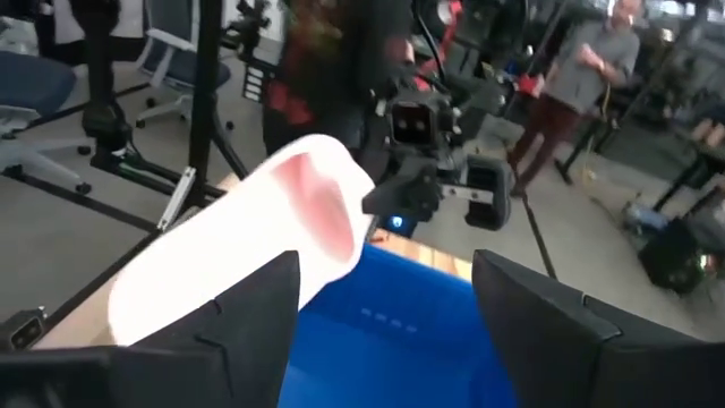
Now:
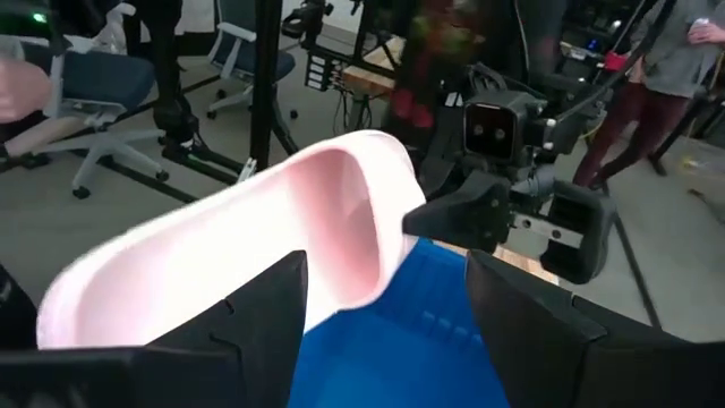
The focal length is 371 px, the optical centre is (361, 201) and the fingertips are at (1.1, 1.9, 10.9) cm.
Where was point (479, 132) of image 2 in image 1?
[404, 125]
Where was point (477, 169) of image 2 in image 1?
[408, 155]
